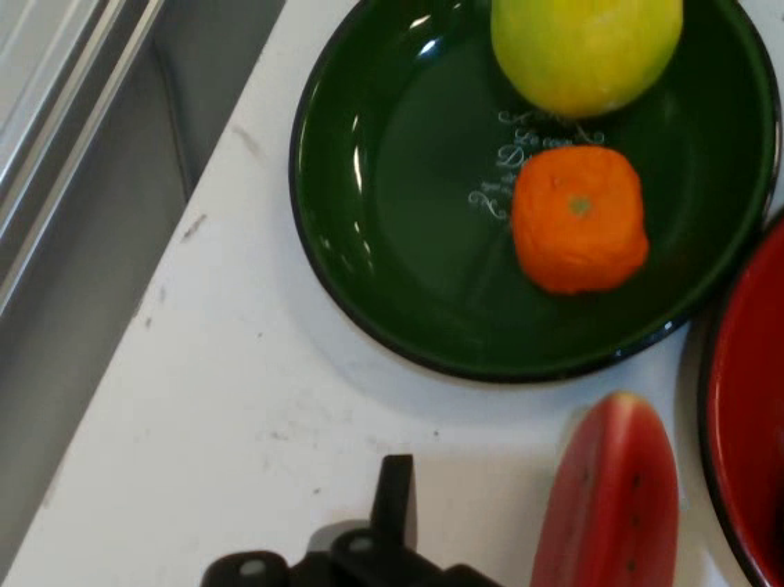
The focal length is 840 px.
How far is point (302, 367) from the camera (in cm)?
41.8
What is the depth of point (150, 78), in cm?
67.0
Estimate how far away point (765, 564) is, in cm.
32.5
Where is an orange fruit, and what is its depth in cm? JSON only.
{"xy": [581, 220], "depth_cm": 34.9}
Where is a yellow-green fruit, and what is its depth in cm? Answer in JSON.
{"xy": [585, 47], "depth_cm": 34.6}
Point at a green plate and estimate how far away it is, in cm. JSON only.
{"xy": [403, 182], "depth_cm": 42.3}
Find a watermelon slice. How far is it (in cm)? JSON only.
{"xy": [610, 472], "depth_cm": 28.9}
